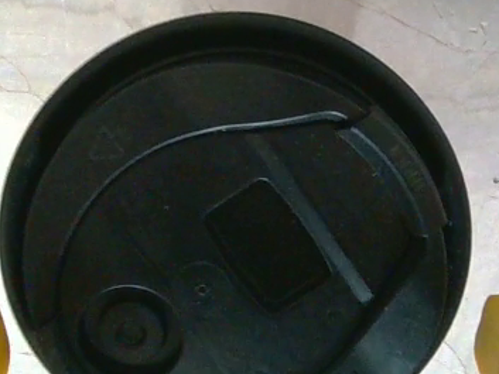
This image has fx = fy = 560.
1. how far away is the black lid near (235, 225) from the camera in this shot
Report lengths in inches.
Approximately 3.7 in
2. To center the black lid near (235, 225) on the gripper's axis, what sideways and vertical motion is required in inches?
Left 0.0 in, up 0.6 in
